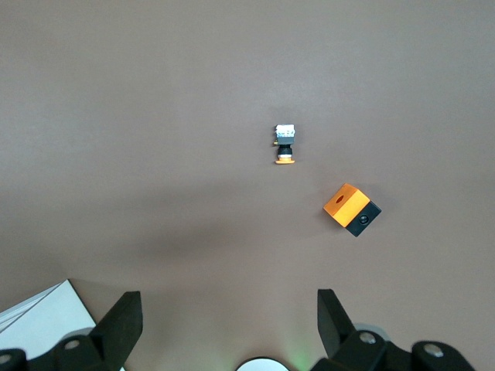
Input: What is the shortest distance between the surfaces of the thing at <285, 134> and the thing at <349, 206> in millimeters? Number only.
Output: 108
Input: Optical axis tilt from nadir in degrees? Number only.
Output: 10
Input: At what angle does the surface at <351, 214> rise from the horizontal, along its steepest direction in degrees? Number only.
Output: 1
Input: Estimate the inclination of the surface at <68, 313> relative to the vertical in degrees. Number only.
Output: 2
